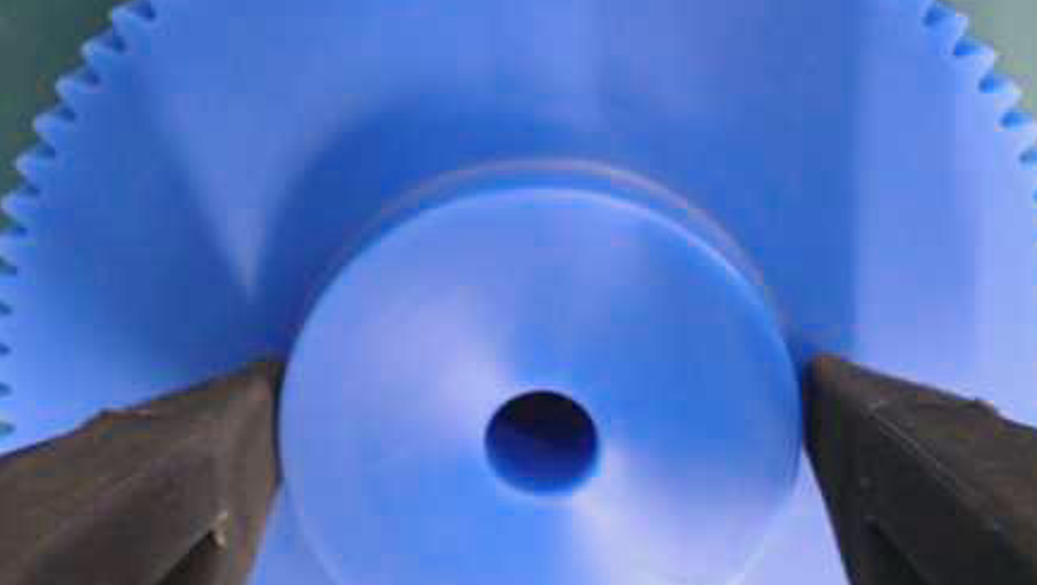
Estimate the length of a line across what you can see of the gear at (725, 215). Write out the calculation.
Actual span ≈ 8.9 cm
Edge pixels: (272, 519), (979, 46)
Span in pixels = √((979 − 272)² + (519 − 46)²) = 851 px
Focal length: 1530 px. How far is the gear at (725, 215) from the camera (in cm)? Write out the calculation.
Depth = focal length × actual span ÷ span in pixels = 1530 × 8.9 ÷ 851 = 16.0 cm
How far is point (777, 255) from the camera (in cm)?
15.9
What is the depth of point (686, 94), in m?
0.155
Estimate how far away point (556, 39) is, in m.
0.152
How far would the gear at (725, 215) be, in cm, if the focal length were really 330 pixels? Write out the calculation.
Depth = focal length × actual span ÷ span in pixels = 330 × 8.9 ÷ 851 = 3.5 cm
